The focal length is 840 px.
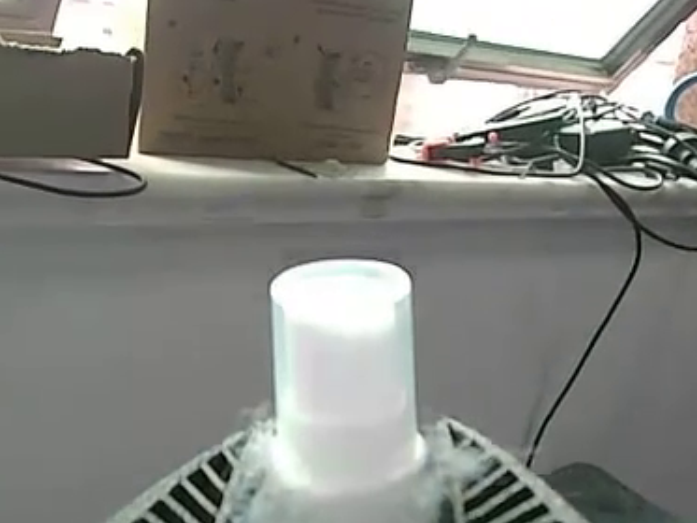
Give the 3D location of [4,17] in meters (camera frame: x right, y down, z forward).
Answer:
(-0.296, -0.209, 0.732)

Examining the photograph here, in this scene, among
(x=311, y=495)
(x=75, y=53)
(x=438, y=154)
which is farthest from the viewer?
(x=438, y=154)

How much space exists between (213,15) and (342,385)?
0.439m

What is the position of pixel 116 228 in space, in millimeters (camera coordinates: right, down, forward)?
(-132, -19, 479)

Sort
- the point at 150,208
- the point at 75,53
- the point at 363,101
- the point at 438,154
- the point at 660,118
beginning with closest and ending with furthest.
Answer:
the point at 75,53 → the point at 150,208 → the point at 363,101 → the point at 438,154 → the point at 660,118

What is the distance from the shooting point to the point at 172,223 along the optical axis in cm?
49.3

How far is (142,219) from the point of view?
480 millimetres

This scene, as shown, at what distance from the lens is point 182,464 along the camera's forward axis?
54.2 centimetres

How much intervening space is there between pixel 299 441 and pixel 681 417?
861mm

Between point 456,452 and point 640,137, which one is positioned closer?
point 456,452

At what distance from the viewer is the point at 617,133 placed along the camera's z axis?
29.44 inches

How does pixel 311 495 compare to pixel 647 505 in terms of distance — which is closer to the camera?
pixel 311 495

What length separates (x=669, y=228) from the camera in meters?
0.795

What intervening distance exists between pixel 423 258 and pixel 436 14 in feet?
1.650

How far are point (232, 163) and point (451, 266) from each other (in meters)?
0.201

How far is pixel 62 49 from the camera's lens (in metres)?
0.422

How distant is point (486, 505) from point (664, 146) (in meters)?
0.750

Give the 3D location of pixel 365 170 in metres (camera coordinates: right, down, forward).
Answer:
(0.011, -0.062, 0.587)

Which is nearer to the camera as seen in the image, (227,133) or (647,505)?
(227,133)

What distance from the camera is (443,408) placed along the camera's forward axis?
68.3cm

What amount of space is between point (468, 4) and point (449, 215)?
0.503 m

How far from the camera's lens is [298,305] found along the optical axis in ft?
0.363

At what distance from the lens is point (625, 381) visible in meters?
0.816
